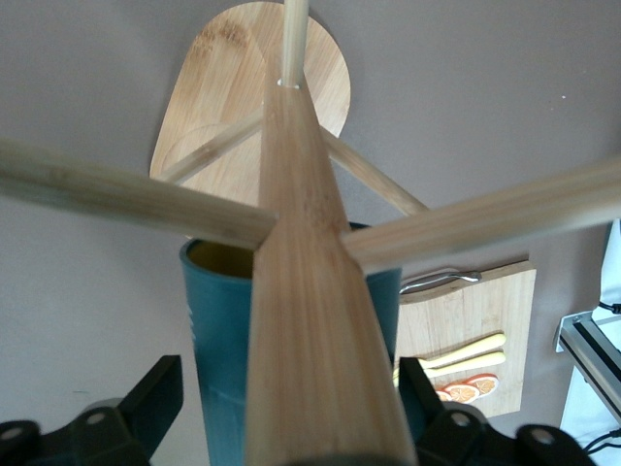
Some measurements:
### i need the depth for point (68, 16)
25.6 cm

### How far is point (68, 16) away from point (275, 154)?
24.6 cm

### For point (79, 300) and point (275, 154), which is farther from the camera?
Point (79, 300)

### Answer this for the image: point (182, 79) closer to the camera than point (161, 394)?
No

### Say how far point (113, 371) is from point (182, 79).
39.1 cm

